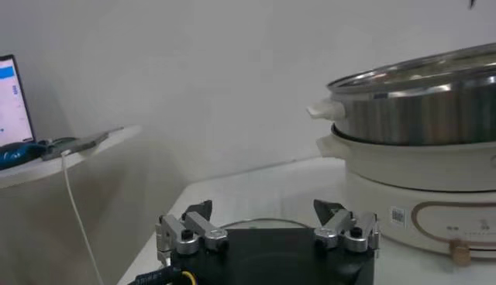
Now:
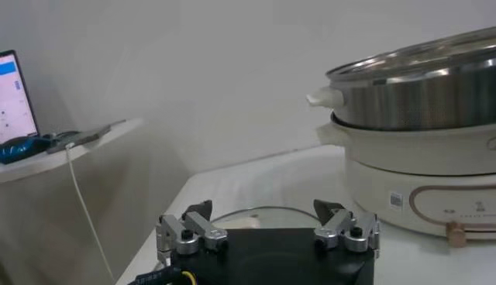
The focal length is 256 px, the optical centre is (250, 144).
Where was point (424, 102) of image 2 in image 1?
[426, 117]
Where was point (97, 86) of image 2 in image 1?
[96, 92]
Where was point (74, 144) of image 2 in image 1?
[69, 151]
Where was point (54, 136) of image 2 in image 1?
[50, 142]
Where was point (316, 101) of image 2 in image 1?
[317, 113]
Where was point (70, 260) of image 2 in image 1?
[60, 270]
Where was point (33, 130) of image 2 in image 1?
[29, 135]
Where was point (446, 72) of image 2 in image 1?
[448, 88]
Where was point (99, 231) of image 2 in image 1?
[92, 240]
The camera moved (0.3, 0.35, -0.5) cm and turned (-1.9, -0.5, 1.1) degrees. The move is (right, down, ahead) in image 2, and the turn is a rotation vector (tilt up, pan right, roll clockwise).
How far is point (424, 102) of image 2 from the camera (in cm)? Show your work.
In image 1: (426, 117)
Lens distortion: small
With the camera's turn undone = (426, 117) rotated by (1.9, 0.5, -1.1) degrees = (429, 105)
Disparity in x = 429 - 424 = 5 px, too small to triangulate
Estimated depth: about 25.9 cm
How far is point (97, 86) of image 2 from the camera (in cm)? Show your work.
In image 1: (96, 92)
Lens distortion: small
With the camera's turn undone = (96, 92) rotated by (1.9, 0.5, -1.1) degrees = (97, 86)
Disparity in x = 97 - 97 = 0 px, too small to triangulate
Estimated depth: about 73.3 cm
